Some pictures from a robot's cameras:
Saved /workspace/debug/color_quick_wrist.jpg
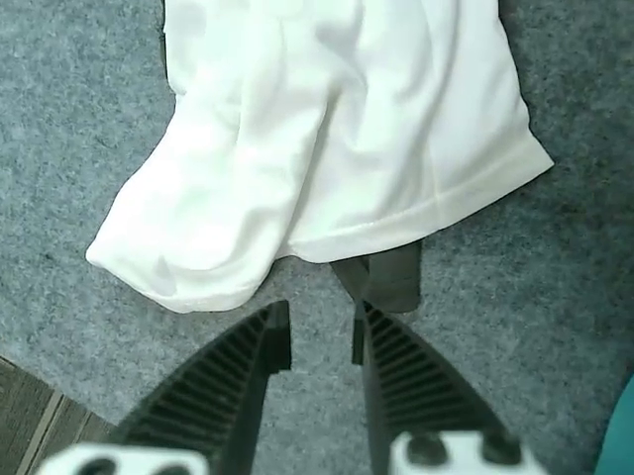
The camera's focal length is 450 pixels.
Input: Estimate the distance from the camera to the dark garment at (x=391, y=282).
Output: Approx. 23.8 cm.
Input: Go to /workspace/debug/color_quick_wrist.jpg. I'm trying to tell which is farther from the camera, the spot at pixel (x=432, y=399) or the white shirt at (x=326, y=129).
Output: The white shirt at (x=326, y=129).
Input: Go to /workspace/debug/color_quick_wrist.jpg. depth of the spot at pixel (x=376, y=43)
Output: Approx. 19.7 cm.
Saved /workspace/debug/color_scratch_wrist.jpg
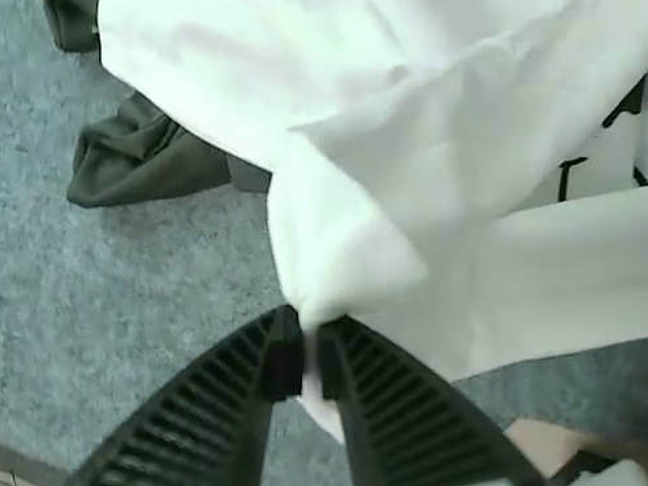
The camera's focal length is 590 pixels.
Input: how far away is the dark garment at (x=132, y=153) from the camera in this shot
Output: Approx. 26.9 cm.
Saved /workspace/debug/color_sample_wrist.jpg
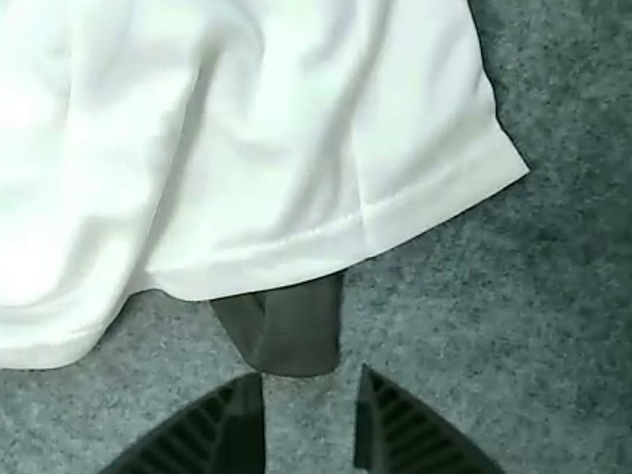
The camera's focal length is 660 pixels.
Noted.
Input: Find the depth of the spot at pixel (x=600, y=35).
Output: Approx. 24.2 cm.
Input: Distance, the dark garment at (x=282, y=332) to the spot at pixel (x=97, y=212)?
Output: Approx. 7.7 cm.
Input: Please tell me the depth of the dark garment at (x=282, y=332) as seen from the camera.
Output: Approx. 24.0 cm.
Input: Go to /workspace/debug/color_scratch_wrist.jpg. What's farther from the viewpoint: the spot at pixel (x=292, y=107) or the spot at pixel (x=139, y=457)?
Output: The spot at pixel (x=292, y=107).
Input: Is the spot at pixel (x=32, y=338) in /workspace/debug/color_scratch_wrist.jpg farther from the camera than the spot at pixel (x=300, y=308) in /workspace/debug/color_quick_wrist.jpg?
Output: Yes.
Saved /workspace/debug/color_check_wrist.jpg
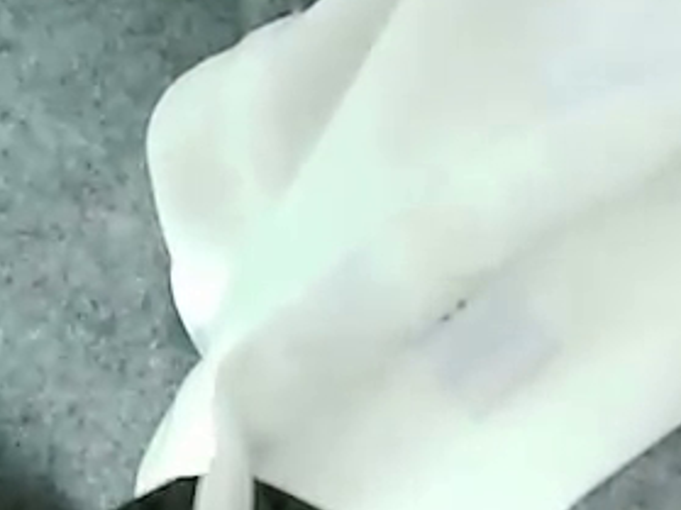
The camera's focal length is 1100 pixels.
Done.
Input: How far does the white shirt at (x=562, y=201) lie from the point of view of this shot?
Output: Approx. 15.8 cm.
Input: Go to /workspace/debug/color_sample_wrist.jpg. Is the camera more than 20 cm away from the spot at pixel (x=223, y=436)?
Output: No.
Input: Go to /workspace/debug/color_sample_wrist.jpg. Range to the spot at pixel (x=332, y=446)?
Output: Approx. 25.2 cm.
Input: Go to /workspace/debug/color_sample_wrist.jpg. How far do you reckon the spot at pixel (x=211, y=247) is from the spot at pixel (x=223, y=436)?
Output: Approx. 12.6 cm.
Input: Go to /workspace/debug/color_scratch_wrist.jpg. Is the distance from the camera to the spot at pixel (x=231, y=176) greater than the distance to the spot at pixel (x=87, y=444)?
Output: No.
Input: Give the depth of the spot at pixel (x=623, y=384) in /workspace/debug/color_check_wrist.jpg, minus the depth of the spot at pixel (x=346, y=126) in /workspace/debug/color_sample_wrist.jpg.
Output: -5.5 cm.
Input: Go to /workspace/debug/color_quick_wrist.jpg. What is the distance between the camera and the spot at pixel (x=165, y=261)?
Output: Approx. 23.7 cm.
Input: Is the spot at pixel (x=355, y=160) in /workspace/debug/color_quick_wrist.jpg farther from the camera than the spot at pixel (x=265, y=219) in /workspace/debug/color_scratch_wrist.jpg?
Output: No.
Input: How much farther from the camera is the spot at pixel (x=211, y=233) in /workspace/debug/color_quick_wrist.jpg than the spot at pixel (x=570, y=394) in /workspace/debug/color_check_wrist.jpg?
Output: 6.6 cm.
